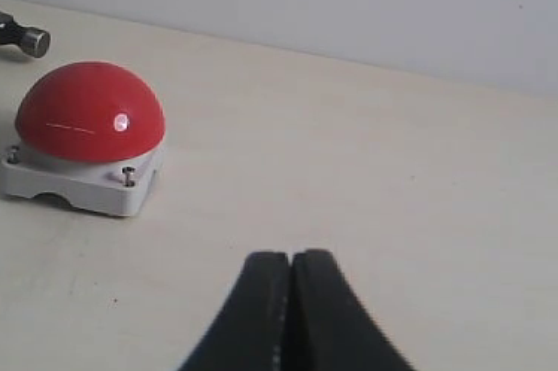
Give me the width of the red button located at (87, 111), please. 85mm
Please tell me the depth of the red button located at (87, 111) as seen from the camera. 427mm
